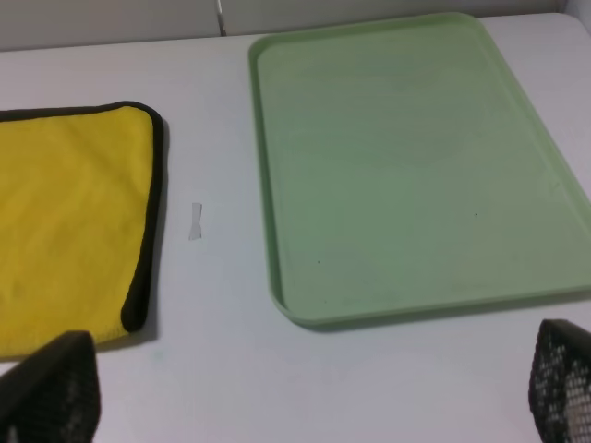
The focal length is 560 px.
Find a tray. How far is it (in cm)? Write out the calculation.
Pixel: (406, 166)
Endpoints: (264, 186), (558, 149)
Span in the image = sqrt((558 - 264)^2 + (186 - 149)^2) = 296 px
Real span: about 27.6 cm
Depth = focal length * real span / span in the image = 560 * 27.6 / 296 = 52.2 cm
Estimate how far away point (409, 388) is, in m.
0.390
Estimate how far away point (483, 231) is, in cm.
47.3
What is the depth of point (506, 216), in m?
0.482
